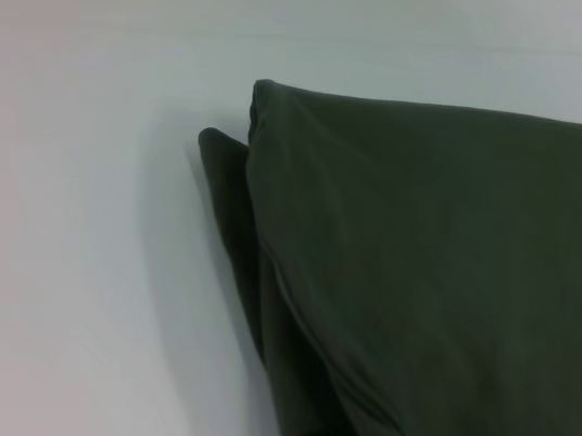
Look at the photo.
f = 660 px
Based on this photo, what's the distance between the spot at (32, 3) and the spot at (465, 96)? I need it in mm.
250 mm
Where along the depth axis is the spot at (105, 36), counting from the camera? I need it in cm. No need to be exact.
34 cm
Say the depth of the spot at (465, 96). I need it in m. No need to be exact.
0.40 m
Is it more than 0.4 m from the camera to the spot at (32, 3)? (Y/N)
N
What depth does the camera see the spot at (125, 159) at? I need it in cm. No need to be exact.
28 cm
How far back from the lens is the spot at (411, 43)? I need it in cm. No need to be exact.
43 cm
